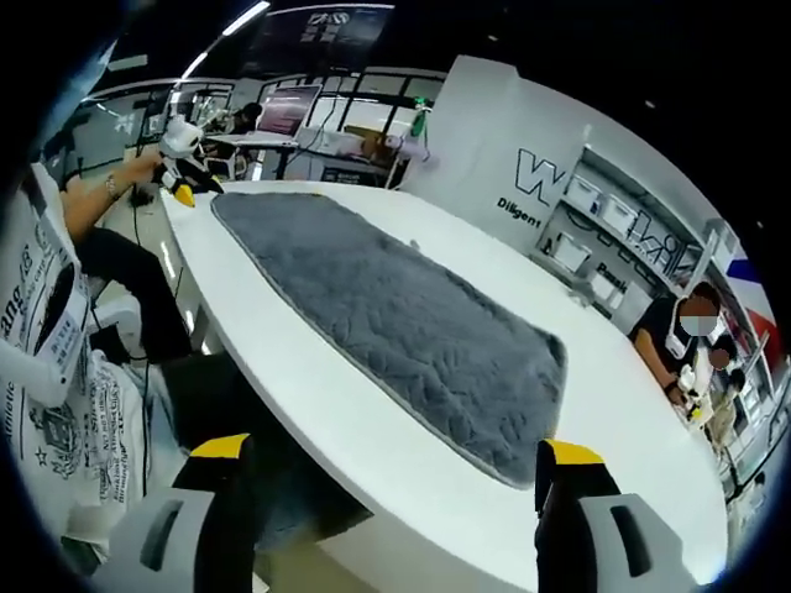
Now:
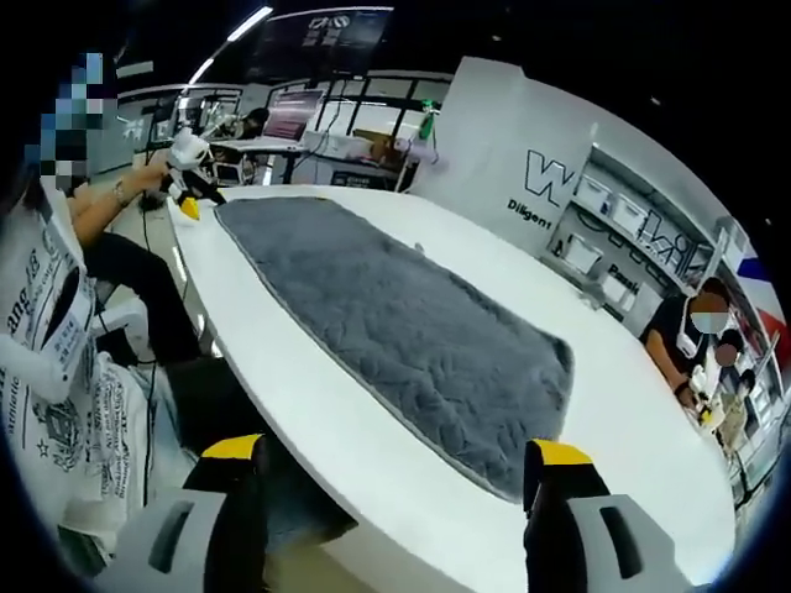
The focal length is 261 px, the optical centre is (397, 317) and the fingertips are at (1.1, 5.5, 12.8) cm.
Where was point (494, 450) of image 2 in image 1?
[498, 440]
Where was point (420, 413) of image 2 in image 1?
[429, 405]
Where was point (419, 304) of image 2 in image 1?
[419, 301]
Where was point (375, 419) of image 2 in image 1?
[384, 411]
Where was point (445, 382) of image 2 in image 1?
[449, 376]
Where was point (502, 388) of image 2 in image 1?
[501, 381]
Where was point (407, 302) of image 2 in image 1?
[407, 298]
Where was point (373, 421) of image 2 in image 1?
[383, 414]
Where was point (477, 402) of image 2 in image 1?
[480, 394]
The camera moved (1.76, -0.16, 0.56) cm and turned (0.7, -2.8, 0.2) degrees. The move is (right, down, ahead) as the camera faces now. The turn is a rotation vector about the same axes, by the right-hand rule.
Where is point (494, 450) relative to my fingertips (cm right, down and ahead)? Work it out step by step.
In image 1: (498, 440)
Lens distortion: significant, but it mostly cancels in the depth
Without the rotation = (498, 440) rotated by (-0.7, 2.8, -0.2) degrees = (514, 446)
Shift in x = 514 - 494 = 20 px
Pixels from centre = 514 - 397 = 117 px
Depth = (focal length × move right - pixels from centre × move ahead) / shift = (261 × 1.76 - 117 × 0.56) / 20 = (459.36 - 65.52) / 20 = 393.84 / 20 = 19.7 cm
Right of the camera ≈ 8.6 cm
Down from the camera ≈ 11.7 cm
From the fingertips = (right, down, depth) - fingertips = (8.6, 11.7, 19.7) - (1.1, 5.5, 12.8) = (7.5, 6.2, 6.9) cm
Would the fingertips close on that exact spot? no
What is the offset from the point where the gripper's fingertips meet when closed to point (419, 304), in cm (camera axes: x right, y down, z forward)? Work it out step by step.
In image 1: (419, 301)
Lens distortion: small
Without the rotation = (419, 301) rotated by (-0.7, 2.8, -0.2) degrees = (432, 304)
Shift in x = 432 - 419 = 13 px
Pixels from centre = 432 - 397 = 35 px
Depth = (focal length × move right - pixels from centre × move ahead) / shift = (261 × 1.76 - 35 × 0.56) / 13 = (459.36 - 19.6) / 13 = 439.76 / 13 = 33.8 cm
Right of the camera = (x - centre x) × depth / focal length = (419 - 397) × 33.8 / 261 = 2.8 cm
Down from the camera = (y - centre y) × depth / focal length = (304 - 317) × 33.8 / 261 = -1.7 cm
From the fingertips = (right, down, depth) - fingertips = (2.8, -1.7, 33.8) - (1.1, 5.5, 12.8) = (1.7, -7.2, 21.0) cm
Would the fingertips close on that exact spot? no
